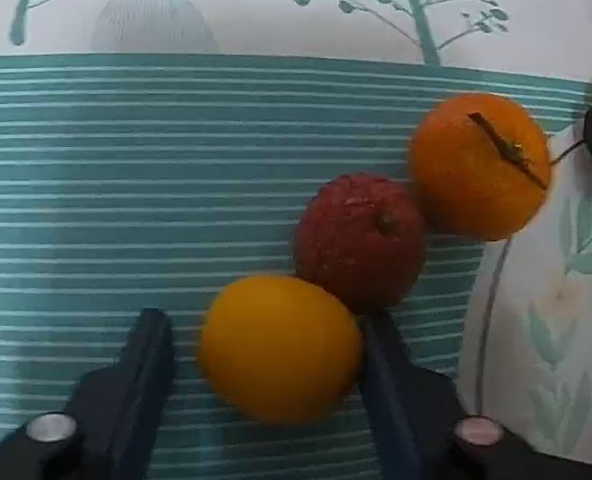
What's the as-the-crow-flies distance from pixel (124, 113) to pixel (441, 87)?
A) 0.16 metres B) 0.10 metres
B
What is the true 3D distance from pixel (91, 450) to pixel (521, 314)?
A) 0.12 metres B) 0.02 metres C) 0.04 metres D) 0.07 metres
A
Which is closer to where the photo was taken from, pixel (560, 349) or pixel (517, 181)?
A) pixel (517, 181) B) pixel (560, 349)
A
farther from camera: pixel (91, 450) or pixel (521, 314)?
A) pixel (91, 450) B) pixel (521, 314)
B
How much more distant from the viewpoint is pixel (441, 87) than pixel (213, 137), in m? Round it.
0.02 metres
how far is it pixel (213, 137) to pixel (560, 349)
A) 0.07 metres B) 0.22 metres C) 0.12 metres
C
Report the depth value at pixel (124, 113).
A) 0.28 metres B) 0.57 metres C) 0.14 metres
C
